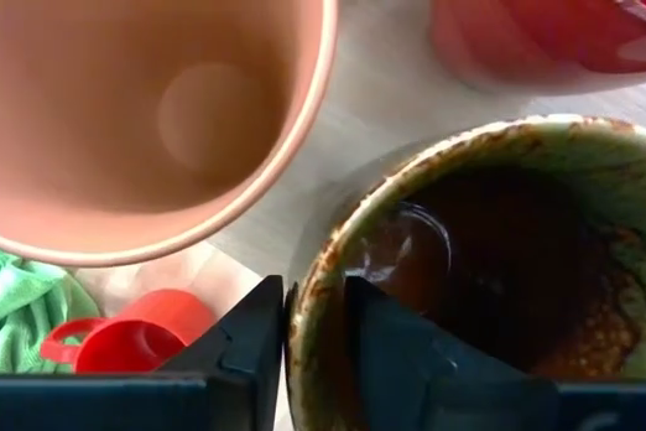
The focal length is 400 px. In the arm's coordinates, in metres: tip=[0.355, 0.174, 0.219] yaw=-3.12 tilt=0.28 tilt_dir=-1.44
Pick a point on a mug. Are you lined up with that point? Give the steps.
Mug: pixel (516, 248)
Going straight down, the gripper lands at: (321, 295)
Offset right in the image: about 0.072 m
Offset up in the image: about 0.008 m
Image right, in the arm's axes = (cos(yaw), sin(yaw)) = (cos(-3.12), sin(-3.12)) = (-1.000, -0.022)
Image up, in the arm's axes = (-sin(yaw), cos(yaw)) = (0.022, -1.000)
Move = offset right * image right + offset up * image up = 0.072 * (-1.000, -0.022) + 0.008 * (0.022, -1.000) = (-0.072, -0.010) m
Goal = tip + move = (0.355, 0.174) + (-0.072, -0.010) = (0.283, 0.164) m
Length of the move = sqrt((-0.072)^2 + (-0.010)^2) = 0.073 m
Lined up (within 0.02 m)? 0.073 >= 0.02, so no
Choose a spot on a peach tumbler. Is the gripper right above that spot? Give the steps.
Peach tumbler: pixel (97, 113)
Going straight down, the gripper lands at: (321, 295)
Offset right in the image: about -0.073 m
Offset up in the image: about 0.056 m
Image right, in the arm's axes = (cos(yaw), sin(yaw)) = (cos(-3.12), sin(-3.12)) = (-1.000, -0.022)
Image up, in the arm's axes = (-sin(yaw), cos(yaw)) = (0.022, -1.000)
Move = offset right * image right + offset up * image up = -0.073 * (-1.000, -0.022) + 0.056 * (0.022, -1.000) = (0.074, -0.054) m
Goal = tip + move = (0.355, 0.174) + (0.074, -0.054) = (0.429, 0.120) m
Length of the move = sqrt(0.074^2 + (-0.054)^2) = 0.092 m
Lined up (within 0.02 m)? 0.092 >= 0.02, so no
